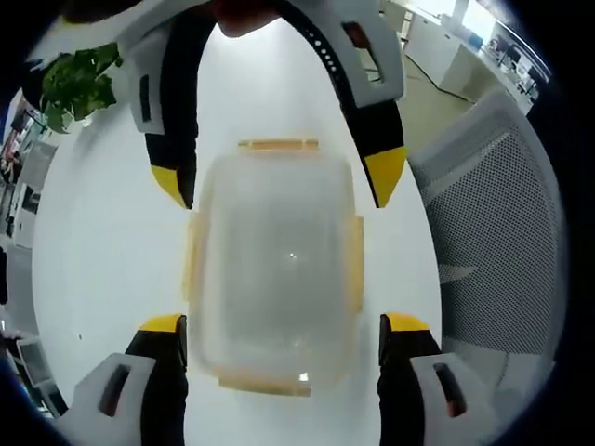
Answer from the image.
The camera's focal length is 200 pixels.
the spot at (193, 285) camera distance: 185 mm.
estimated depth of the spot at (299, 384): 154 mm.
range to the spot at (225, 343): 169 mm.
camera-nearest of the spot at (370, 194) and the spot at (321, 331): The spot at (321, 331).
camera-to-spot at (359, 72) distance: 50 mm.
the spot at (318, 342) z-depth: 166 mm.
